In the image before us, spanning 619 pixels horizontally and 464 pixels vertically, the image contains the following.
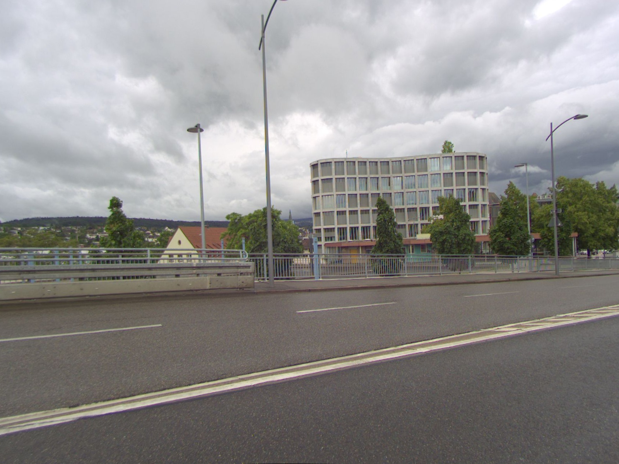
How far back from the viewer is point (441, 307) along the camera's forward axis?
350 inches

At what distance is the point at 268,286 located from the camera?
11.9m

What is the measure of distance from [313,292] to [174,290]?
4014mm

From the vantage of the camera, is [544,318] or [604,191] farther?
[604,191]

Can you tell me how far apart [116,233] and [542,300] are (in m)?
12.6

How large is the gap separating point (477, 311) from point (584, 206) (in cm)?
5575

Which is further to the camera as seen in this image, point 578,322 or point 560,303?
point 560,303

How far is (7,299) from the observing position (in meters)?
8.12

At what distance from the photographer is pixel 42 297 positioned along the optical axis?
8.57 metres

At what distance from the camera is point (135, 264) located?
9671 mm

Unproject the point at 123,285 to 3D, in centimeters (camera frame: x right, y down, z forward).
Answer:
(-476, 133, 950)

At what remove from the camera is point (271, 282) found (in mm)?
12224

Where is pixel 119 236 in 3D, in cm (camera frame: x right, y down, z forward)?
(-630, 14, 1231)

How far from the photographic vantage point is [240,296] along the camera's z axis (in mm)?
11124

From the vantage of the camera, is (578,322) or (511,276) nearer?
(578,322)

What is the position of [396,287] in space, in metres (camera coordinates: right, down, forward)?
(2.94, 1.82, 13.12)

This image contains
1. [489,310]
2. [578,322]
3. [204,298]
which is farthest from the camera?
[204,298]

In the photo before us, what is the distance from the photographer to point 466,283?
14.9 meters

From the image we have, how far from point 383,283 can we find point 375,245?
513cm

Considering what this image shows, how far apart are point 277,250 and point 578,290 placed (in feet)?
32.3

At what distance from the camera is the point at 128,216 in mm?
12486

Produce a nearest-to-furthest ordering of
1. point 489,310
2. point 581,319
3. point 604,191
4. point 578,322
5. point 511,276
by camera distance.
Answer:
point 578,322
point 581,319
point 489,310
point 511,276
point 604,191

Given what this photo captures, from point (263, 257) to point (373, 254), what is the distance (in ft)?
18.2
